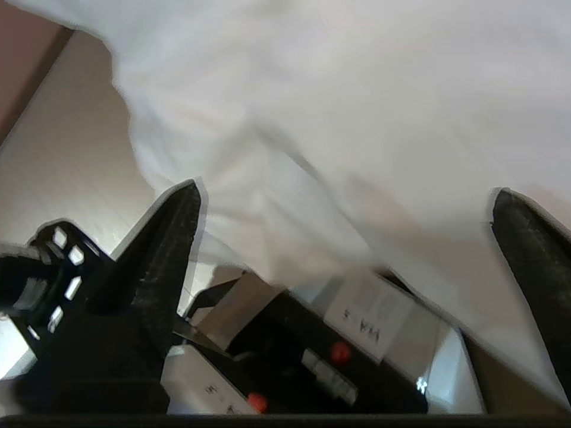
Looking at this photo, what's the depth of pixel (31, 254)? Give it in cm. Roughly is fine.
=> It's 52 centimeters away.
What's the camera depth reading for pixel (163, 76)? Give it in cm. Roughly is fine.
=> Close to 25 centimeters.
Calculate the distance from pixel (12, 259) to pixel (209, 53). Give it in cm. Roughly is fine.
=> It comes to 41 centimeters.
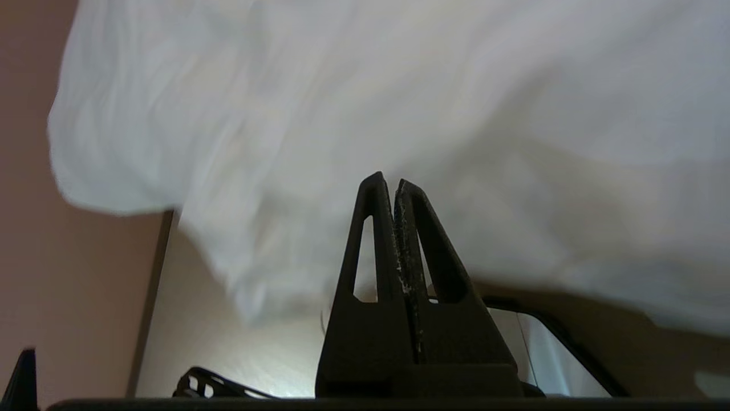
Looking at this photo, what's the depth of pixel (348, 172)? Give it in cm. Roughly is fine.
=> It's 21 centimeters away.
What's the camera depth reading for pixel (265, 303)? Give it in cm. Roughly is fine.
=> Close to 31 centimeters.
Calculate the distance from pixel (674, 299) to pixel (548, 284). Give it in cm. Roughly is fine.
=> It comes to 4 centimeters.
